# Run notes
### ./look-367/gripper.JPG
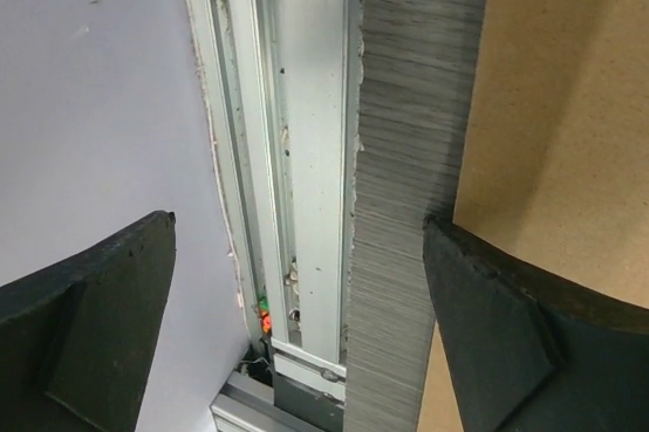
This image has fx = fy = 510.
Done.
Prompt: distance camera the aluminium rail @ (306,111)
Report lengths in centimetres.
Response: Along the camera's viewing axis, the aluminium rail @ (306,111) is 16.8 cm out.

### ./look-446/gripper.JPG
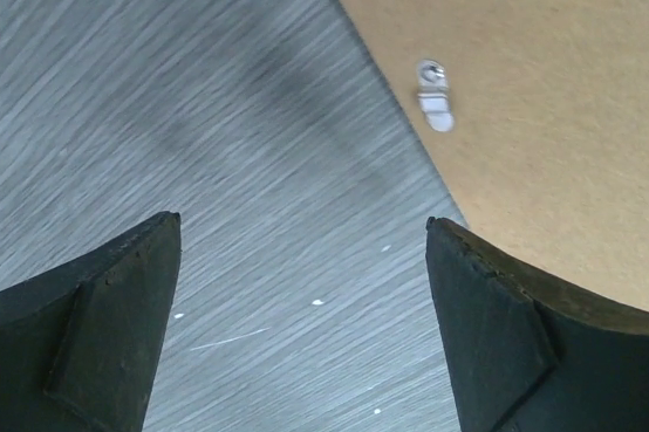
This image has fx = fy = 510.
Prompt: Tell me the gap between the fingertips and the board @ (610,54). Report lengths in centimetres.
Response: From the fingertips, the distance to the board @ (610,54) comes to 10.3 cm.

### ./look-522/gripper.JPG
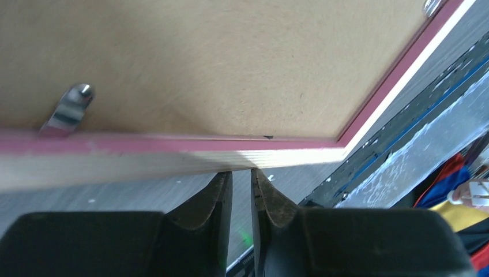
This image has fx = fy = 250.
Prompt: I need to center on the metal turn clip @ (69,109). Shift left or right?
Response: To line up with the metal turn clip @ (69,109), the gripper must shift left.

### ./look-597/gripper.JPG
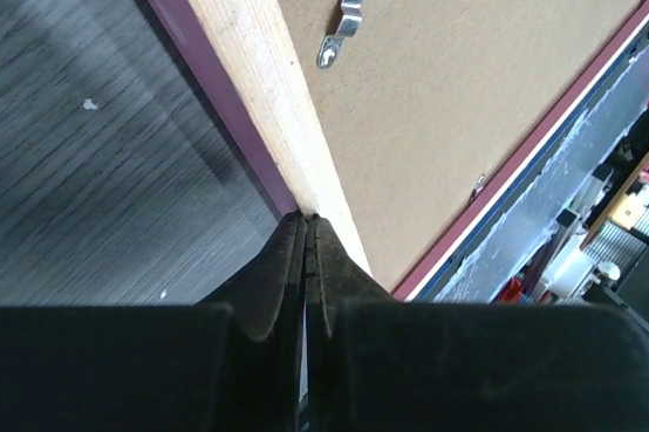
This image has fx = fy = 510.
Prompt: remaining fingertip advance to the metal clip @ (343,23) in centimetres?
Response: The forward offset of the metal clip @ (343,23) from the gripper's fingertips along the tool axis is 2.8 cm.

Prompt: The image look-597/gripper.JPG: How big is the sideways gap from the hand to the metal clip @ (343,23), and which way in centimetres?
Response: The left/right gap between the gripper fingers and the metal clip @ (343,23) measures 1.1 cm to the right.

